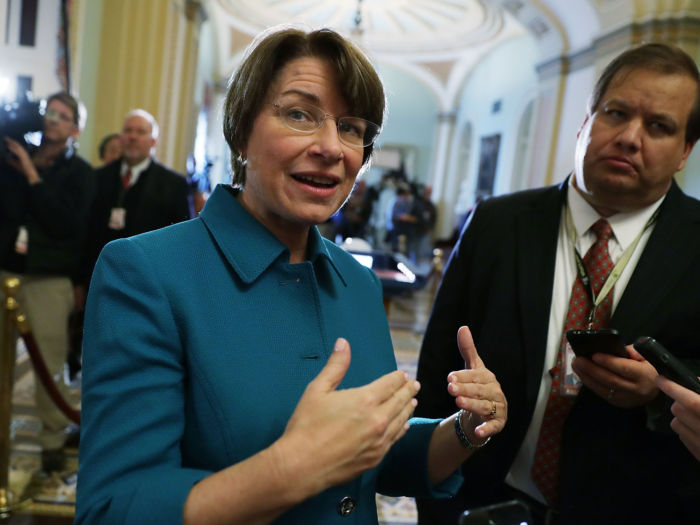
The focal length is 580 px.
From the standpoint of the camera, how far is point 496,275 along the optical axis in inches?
74.4

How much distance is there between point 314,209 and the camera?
124 centimetres

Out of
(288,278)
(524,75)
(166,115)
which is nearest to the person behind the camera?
(288,278)

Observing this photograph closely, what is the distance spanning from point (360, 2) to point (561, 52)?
5325 mm

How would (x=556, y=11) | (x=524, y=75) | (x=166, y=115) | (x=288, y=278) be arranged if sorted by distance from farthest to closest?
(x=524, y=75), (x=556, y=11), (x=166, y=115), (x=288, y=278)

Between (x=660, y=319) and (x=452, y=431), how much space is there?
2.62 feet

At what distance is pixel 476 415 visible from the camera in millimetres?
1286

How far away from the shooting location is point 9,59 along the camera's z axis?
3644 millimetres

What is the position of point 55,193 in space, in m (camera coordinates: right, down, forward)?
(-1.68, -0.39, 3.30)

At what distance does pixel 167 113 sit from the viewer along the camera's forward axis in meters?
7.36

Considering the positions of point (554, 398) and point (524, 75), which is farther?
point (524, 75)

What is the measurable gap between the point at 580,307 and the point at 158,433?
1.33 meters

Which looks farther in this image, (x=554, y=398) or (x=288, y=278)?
(x=554, y=398)

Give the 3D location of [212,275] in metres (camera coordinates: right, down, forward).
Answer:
(-0.27, 0.03, 1.14)

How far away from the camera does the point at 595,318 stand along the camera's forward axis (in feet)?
5.91

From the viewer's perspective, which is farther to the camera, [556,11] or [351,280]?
[556,11]

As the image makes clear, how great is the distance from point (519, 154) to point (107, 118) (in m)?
10.7

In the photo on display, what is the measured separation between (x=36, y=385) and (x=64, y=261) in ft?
2.54

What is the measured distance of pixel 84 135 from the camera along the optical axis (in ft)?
18.5

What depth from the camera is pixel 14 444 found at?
367cm

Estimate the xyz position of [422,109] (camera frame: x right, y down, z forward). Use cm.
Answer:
(258, -540, 2068)

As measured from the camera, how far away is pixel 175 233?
45.9 inches

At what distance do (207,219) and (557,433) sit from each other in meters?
1.24
